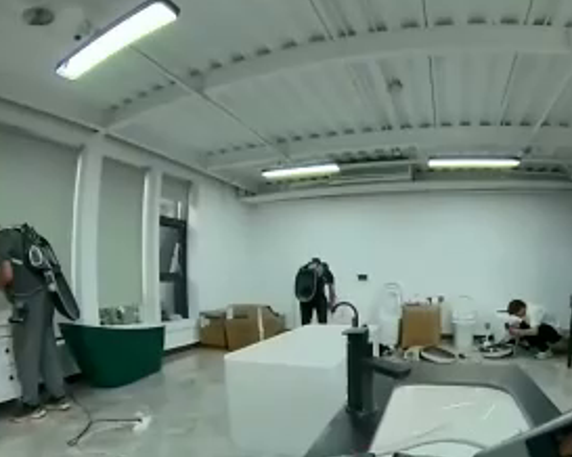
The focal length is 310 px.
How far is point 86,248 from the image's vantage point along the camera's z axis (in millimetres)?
3589

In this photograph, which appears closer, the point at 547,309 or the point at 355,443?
the point at 355,443

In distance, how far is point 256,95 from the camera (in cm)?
343.5

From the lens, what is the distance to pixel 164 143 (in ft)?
14.753

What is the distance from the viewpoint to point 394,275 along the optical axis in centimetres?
460.5

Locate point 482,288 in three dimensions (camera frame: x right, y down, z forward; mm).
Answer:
(2835, 798, 3955)

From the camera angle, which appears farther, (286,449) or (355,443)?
(286,449)

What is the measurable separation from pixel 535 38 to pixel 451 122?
1755 mm

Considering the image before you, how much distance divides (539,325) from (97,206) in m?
5.620

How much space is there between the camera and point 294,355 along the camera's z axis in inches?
75.31

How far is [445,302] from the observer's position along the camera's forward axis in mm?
4212

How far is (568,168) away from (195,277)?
19.187 ft

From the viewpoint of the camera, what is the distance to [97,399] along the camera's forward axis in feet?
8.387

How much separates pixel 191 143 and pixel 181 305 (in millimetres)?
2373

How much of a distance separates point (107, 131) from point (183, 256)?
7.112 feet

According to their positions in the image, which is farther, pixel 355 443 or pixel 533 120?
pixel 533 120

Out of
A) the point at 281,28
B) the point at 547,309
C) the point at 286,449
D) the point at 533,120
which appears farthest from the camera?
the point at 547,309

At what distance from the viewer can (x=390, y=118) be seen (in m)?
3.599

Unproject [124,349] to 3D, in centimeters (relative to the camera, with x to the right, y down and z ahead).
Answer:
(-169.4, 113.7, 309.3)

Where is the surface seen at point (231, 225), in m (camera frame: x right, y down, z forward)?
(-0.959, -0.064, 5.822)

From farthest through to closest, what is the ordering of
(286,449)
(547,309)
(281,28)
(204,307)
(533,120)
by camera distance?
(204,307) > (547,309) > (533,120) > (281,28) > (286,449)

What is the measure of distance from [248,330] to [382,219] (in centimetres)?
260.1

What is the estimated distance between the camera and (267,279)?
18.387ft
